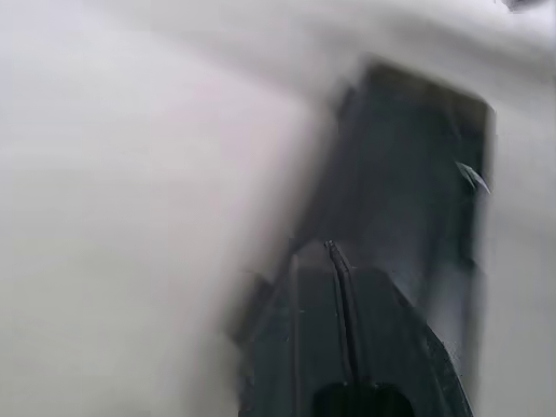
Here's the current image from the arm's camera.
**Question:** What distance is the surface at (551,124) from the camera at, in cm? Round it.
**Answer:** 27 cm.

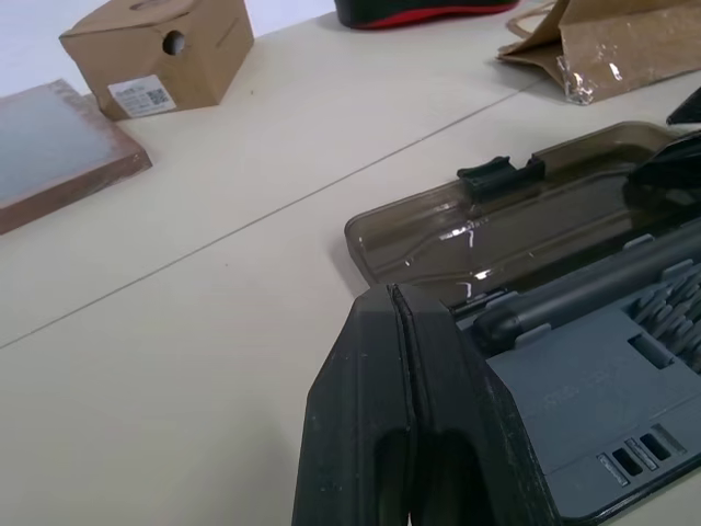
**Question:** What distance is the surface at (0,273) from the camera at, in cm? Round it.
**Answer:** 26 cm.

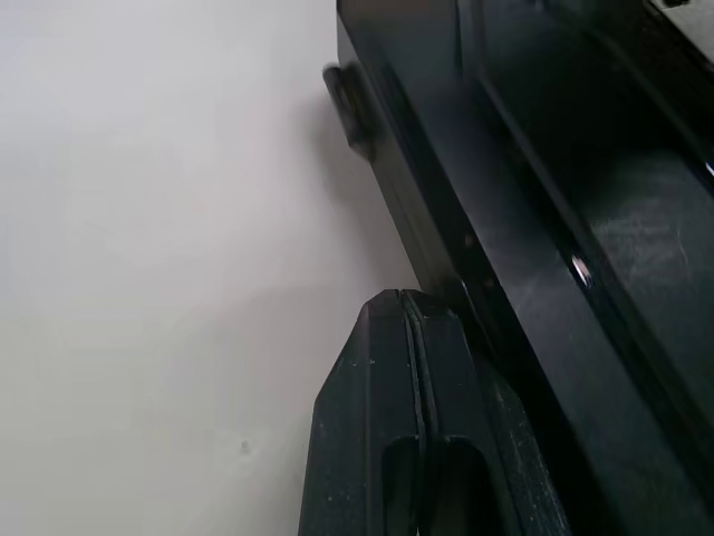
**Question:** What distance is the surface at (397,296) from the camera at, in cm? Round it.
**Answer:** 9 cm.

